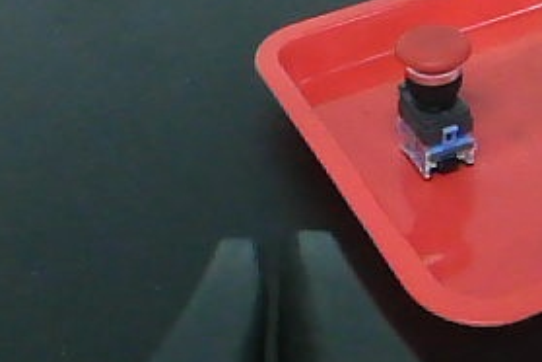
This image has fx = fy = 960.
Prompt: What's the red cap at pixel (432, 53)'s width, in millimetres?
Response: Approximately 36 mm

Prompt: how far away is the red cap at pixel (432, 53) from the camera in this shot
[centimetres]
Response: Approximately 48.0 cm

